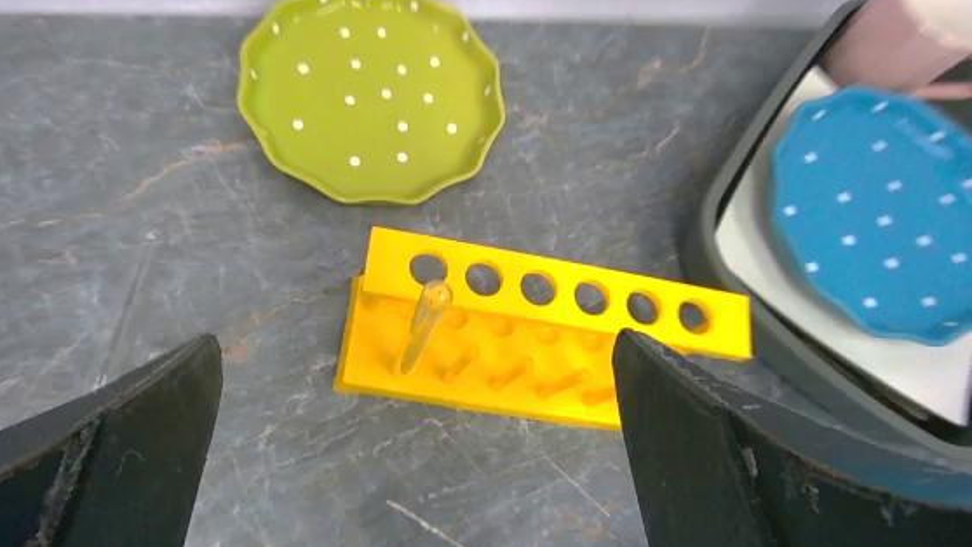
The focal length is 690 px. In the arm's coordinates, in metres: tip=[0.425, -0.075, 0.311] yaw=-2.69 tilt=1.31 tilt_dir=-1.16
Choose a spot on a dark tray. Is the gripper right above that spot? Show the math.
Dark tray: at (885, 418)
Spot straight below the gripper: (342, 495)
Error right in the picture ≈ 0.338 m
Error up in the picture ≈ 0.044 m
Picture right, in the arm's axes = (cos(yaw), sin(yaw)) = (cos(-2.69), sin(-2.69)) = (-0.900, -0.436)
Picture up, in the arm's axes = (-sin(yaw), cos(yaw)) = (0.436, -0.900)
Move = error right · picture right + error up · picture up = 0.338 · (-0.900, -0.436) + 0.044 · (0.436, -0.900) = (-0.285, -0.187) m
New position = tip + move = (0.425, -0.075) + (-0.285, -0.187) = (0.140, -0.262) m
Distance to move = √((-0.285)² + (-0.187)²) = 0.341 m
Lined up (within 0.02 m)? 0.341 ≥ 0.02, so no
